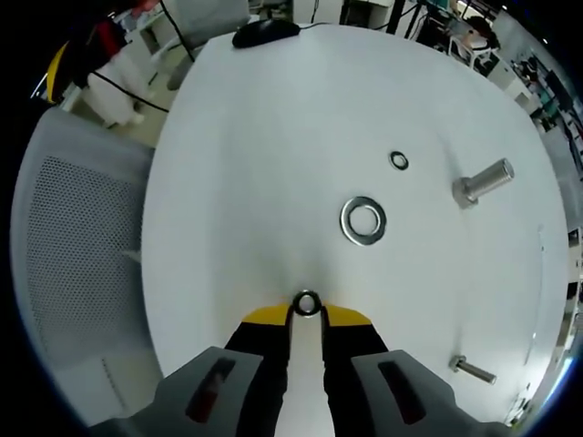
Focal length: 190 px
Camera distance of the white table at pixel (274, 118)? A rough figure will do.
roughly 0.15 metres
Is it point (444, 141) or point (184, 330) that's farther from the camera?
point (444, 141)
Tell me the distance from the viewpoint to the small washer at pixel (307, 303). A rough figure will do.
roughly 0.12 metres
Distance of point (269, 66) from camera < 0.4 metres? Yes or no?
yes
how far is point (295, 355) from the white table at pixel (274, 118) in real life
A rough figure will do.
roughly 0.19 metres
how far away is point (318, 360) from the camera in this shot
A rough figure will do.
roughly 0.11 metres
Of point (233, 125) and point (295, 355), is the latter farther from the camera? Yes or no?
no
